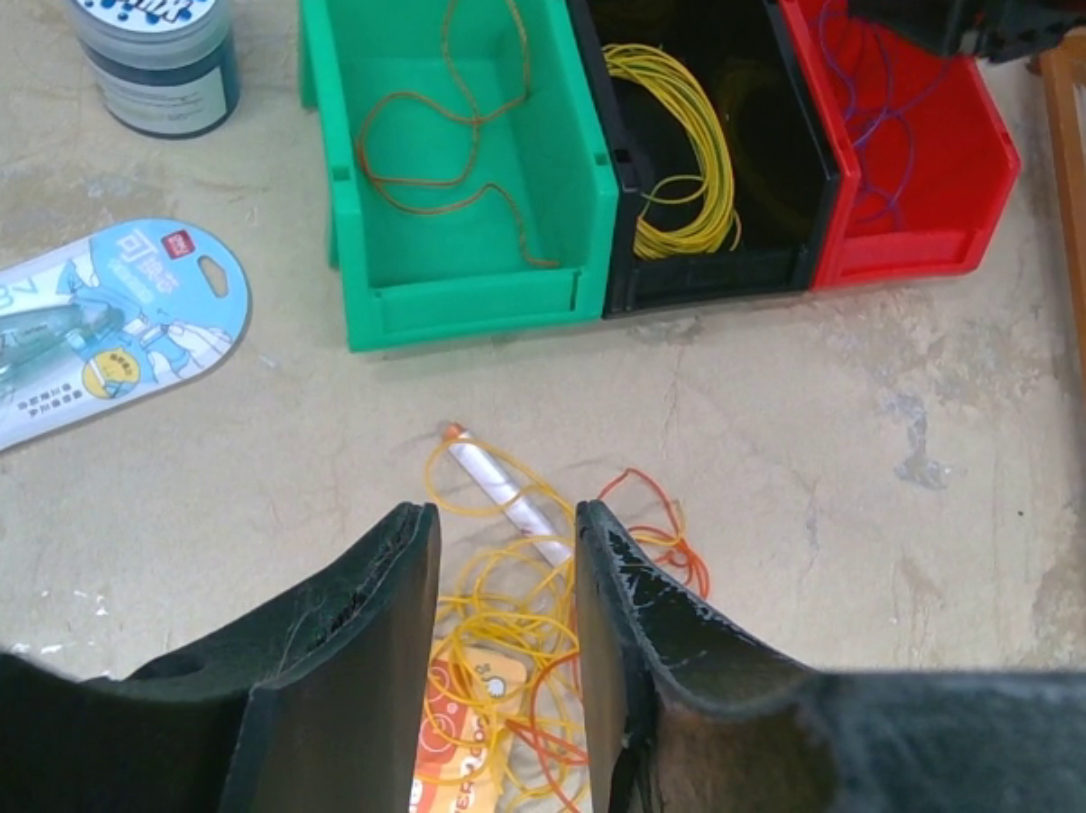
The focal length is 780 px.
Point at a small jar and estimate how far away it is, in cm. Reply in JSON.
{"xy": [148, 2], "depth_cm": 31.3}
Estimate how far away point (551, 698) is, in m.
0.342
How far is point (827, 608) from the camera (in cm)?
39.5
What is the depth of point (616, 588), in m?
0.097
